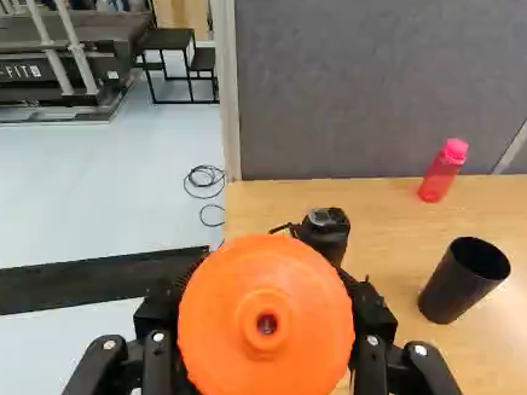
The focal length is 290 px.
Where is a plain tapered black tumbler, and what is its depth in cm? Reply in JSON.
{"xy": [473, 277], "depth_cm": 43.4}
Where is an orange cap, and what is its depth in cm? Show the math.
Position in the image: (266, 318)
Edge pixels: (178, 328), (352, 328)
Apparent size = 352 − 178 = 174 px
Physical size ≈ 6.6 cm
Depth = focal length × physical size ÷ apparent size = 290 × 6.6 ÷ 174 = 11.0 cm
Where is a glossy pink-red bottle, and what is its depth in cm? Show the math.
Position in the image: (445, 167)
Edge pixels: (425, 201), (461, 141)
Apparent size = √((461 − 425)² + (201 − 141)²) = 70 px
Physical size ≈ 17.2 cm
Depth = focal length × physical size ÷ apparent size = 290 × 17.2 ÷ 70 = 71.3 cm
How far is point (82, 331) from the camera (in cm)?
119.1
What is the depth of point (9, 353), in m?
1.119
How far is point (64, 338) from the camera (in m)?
1.169
